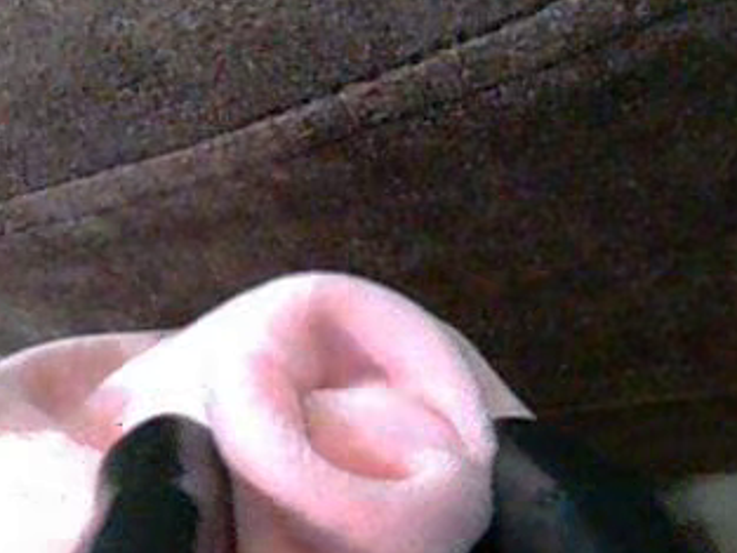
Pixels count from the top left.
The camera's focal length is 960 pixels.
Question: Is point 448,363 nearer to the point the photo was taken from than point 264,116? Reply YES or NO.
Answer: YES.

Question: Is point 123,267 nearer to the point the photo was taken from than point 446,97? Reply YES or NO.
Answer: NO.

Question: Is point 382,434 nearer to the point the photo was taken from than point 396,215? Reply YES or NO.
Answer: YES.

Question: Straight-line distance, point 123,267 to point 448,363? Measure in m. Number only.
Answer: 0.092

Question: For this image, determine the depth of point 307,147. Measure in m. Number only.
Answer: 0.133

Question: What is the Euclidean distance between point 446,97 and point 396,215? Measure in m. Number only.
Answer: 0.029

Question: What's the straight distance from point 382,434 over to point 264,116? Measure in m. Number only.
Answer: 0.056

